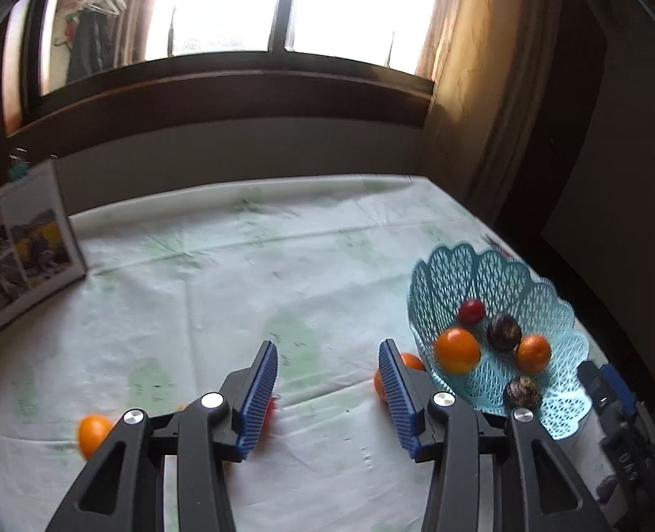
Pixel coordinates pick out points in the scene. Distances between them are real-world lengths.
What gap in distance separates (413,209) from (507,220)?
134.6cm

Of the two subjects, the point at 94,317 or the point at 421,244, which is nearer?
the point at 94,317

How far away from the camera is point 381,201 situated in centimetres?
42.0

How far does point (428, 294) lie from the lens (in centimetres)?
24.2

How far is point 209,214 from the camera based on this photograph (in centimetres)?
32.7

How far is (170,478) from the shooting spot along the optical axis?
11.7cm

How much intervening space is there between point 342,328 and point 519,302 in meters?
0.205

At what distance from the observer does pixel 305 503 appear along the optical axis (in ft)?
0.405

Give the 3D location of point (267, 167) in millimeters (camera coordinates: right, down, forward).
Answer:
(-148, -243, 641)

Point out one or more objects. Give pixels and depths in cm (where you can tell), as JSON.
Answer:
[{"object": "red fruit", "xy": [472, 312], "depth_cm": 23.8}, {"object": "photo calendar", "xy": [20, 249]}, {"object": "light blue lattice basket", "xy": [560, 375]}]

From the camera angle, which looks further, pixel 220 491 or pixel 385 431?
pixel 385 431

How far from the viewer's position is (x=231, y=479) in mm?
128

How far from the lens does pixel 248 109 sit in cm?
53.5

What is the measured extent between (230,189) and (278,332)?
0.220 m

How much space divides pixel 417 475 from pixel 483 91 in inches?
33.62

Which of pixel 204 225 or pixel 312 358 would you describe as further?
pixel 204 225

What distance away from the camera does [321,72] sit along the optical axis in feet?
2.037

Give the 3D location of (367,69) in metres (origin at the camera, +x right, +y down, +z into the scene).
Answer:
(0.118, -0.581, 0.660)
